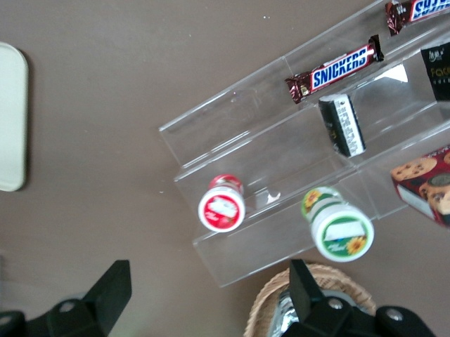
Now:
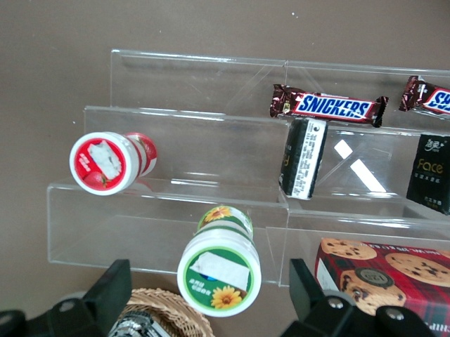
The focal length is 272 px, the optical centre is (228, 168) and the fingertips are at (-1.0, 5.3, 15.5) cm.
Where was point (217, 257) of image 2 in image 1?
[336, 225]
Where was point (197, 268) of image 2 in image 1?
[328, 238]
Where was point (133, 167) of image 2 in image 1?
[242, 200]
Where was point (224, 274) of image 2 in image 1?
[346, 232]
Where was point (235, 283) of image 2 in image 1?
[356, 234]
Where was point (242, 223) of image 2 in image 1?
[332, 194]
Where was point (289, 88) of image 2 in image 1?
[297, 75]
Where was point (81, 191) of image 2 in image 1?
[217, 234]
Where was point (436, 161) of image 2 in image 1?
[445, 65]
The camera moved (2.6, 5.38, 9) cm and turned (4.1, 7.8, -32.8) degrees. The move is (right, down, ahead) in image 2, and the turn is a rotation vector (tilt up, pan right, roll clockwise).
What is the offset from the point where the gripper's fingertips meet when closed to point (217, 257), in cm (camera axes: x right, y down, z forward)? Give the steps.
In image 1: (336, 225)
Lens distortion: small
Corrected for the turn = (336, 225) rotated by (-4.1, -7.8, 32.8) degrees = (247, 282)
Disparity in x = 247 − 217 = 30 px
Pixels from centre = 247 − 228 = 19 px
Depth = (focal length × move right − pixels from centre × move ahead) / disparity = (272 × 2.6 − 19 × 9) / 30 = (707.2 − 171) / 30 = 536.2 / 30 = 17.9 cm
Right of the camera = (x − centre x) × depth / focal length = (217 − 228) × 17.9 / 272 = -0.7 cm
Down from the camera = (y − centre y) × depth / focal length = (257 − 168) × 17.9 / 272 = 5.9 cm
Offset = (right, down, depth) − fingertips = (-0.7, 5.9, 17.9) − (-1.0, 5.3, 15.5) = (0.3, 0.6, 2.4) cm
Would closing now pinch that exact spot? no
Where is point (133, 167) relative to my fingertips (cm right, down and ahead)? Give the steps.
In image 1: (242, 200)
Lens distortion: small
Corrected for the turn = (242, 200) rotated by (-4.1, -7.8, 32.8) degrees = (181, 211)
Disparity in x = 181 − 133 = 48 px
Pixels from centre = 181 − 228 = -47 px
Depth = (focal length × move right − pixels from centre × move ahead) / disparity = (272 × 2.6 − (-47) × 9) / 48 = (707.2 − (-423)) / 48 = 1130.2 / 48 = 23.5 cm
Right of the camera = (x − centre x) × depth / focal length = (133 − 228) × 23.5 / 272 = -8.2 cm
Down from the camera = (y − centre y) × depth / focal length = (167 − 168) × 23.5 / 272 = -0.1 cm
Offset = (right, down, depth) − fingertips = (-8.2, -0.1, 23.5) − (-1.0, 5.3, 15.5) = (-7.2, -5.4, 8.0) cm
Would closing now pinch that exact spot? no
